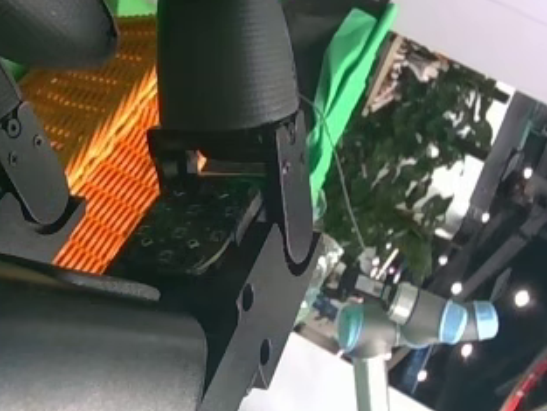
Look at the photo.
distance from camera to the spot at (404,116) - 420 centimeters.
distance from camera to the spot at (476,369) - 566 centimeters.
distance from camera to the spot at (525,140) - 546 centimeters.
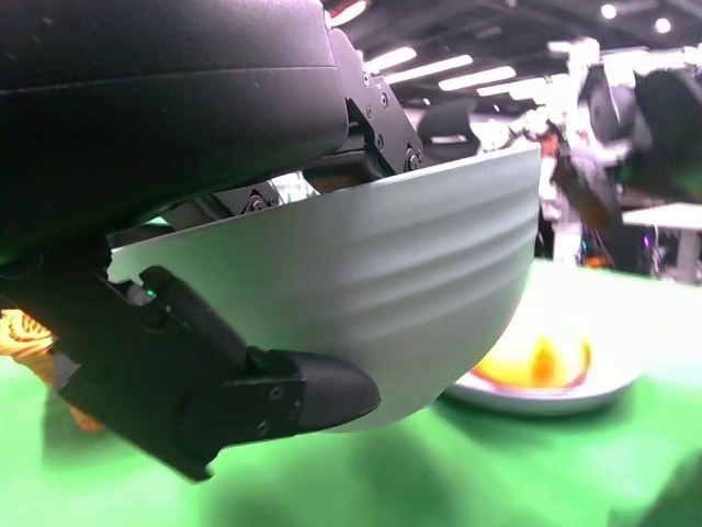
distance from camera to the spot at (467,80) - 503 centimeters.
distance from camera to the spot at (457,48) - 502 centimeters.
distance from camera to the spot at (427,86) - 522 centimeters.
